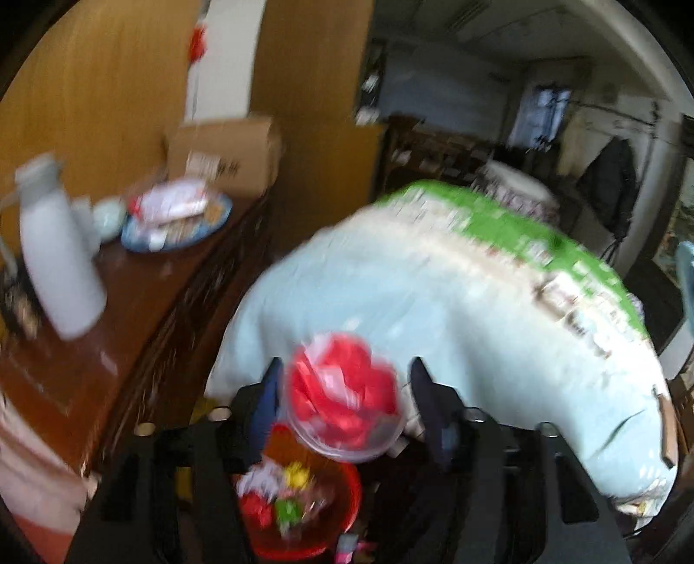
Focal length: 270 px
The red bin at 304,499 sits 337 mm from the camera.
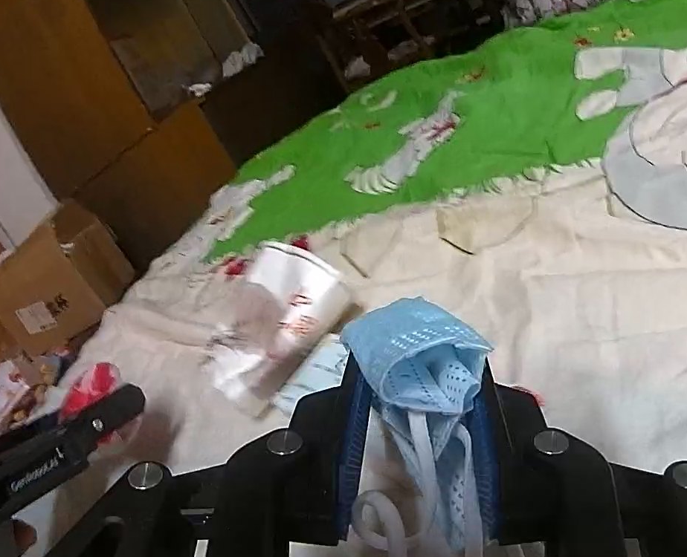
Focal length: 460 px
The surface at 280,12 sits 3459 mm from the camera.
